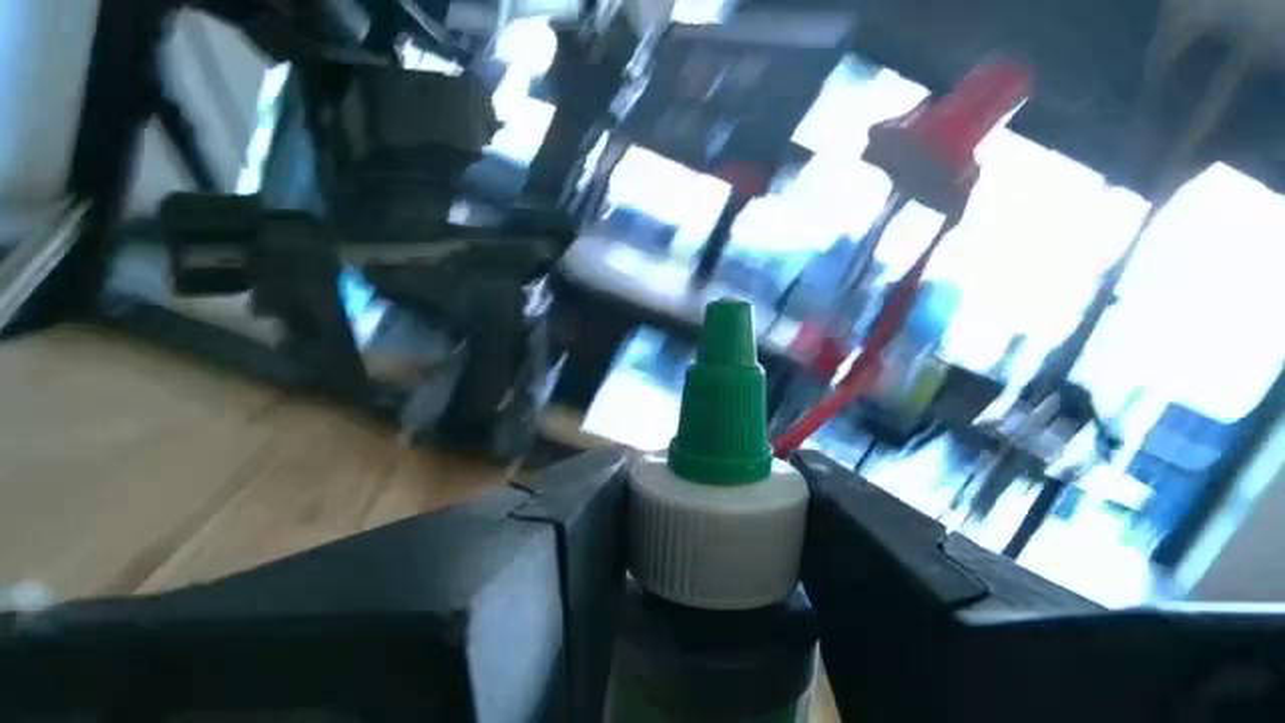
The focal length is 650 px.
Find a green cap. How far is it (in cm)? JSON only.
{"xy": [717, 418], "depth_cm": 9.1}
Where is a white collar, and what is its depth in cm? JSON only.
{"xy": [717, 541], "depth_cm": 8.5}
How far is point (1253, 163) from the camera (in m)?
3.048
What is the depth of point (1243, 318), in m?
3.101
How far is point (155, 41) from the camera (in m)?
0.529
